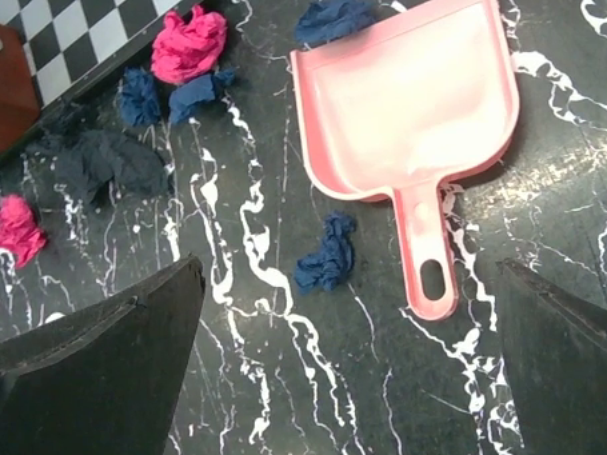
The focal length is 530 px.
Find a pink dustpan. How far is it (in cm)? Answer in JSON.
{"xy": [407, 103], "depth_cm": 34.6}
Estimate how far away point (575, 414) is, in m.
0.094
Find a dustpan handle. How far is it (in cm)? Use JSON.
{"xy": [424, 247], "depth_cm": 30.2}
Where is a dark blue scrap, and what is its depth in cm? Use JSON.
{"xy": [324, 270], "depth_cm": 33.6}
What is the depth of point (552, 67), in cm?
31.2
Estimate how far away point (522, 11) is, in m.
0.322
